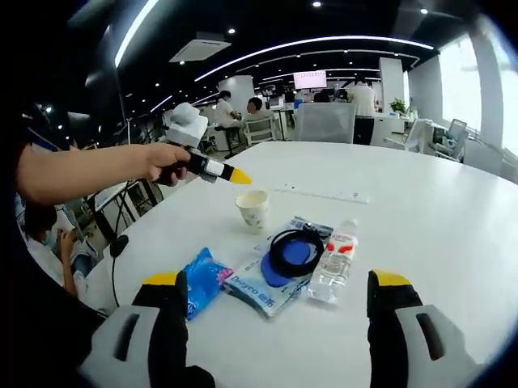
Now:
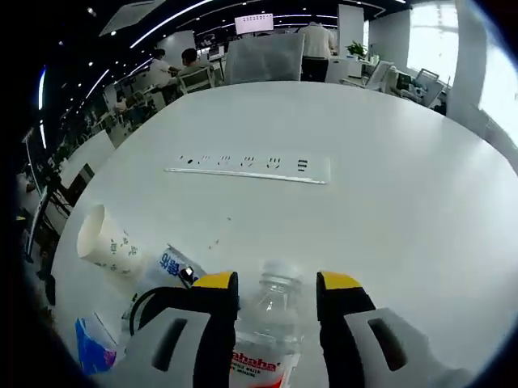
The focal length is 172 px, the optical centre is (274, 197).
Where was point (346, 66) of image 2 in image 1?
[390, 124]
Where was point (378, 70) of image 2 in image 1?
[415, 128]
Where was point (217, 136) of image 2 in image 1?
[304, 176]
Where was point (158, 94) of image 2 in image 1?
[221, 132]
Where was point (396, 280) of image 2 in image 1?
[397, 240]
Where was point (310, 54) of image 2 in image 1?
[359, 113]
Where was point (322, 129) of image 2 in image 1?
[365, 179]
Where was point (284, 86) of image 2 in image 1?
[341, 146]
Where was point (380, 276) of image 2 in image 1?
[388, 237]
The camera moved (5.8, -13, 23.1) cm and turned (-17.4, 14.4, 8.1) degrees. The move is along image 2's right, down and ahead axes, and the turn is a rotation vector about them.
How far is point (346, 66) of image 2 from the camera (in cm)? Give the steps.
Same point in image 1: (390, 124)
Lens distortion: too large to triangulate
Estimated depth: about 188.5 cm
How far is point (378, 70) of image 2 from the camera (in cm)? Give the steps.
Same point in image 1: (415, 128)
Lens distortion: too large to triangulate
Estimated depth: about 110.7 cm
